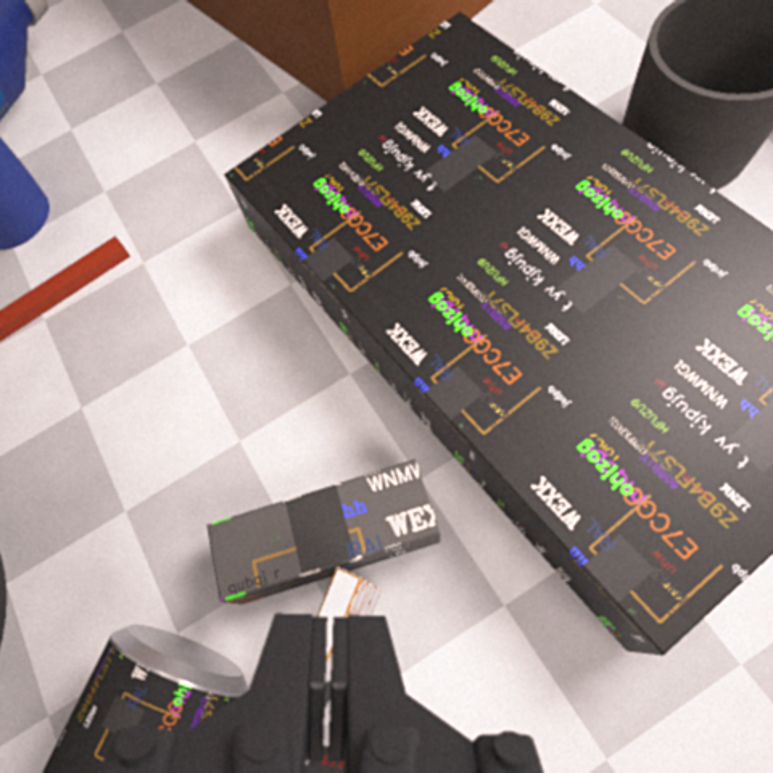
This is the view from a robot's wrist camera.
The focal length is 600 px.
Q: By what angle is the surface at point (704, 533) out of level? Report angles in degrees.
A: 0 degrees.
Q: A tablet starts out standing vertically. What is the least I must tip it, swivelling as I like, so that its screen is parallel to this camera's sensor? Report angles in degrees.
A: 67 degrees.
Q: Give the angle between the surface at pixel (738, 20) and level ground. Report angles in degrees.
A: 89 degrees.
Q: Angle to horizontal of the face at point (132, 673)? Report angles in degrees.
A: 7 degrees.
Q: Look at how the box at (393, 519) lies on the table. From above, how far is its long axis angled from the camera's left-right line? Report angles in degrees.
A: 17 degrees.
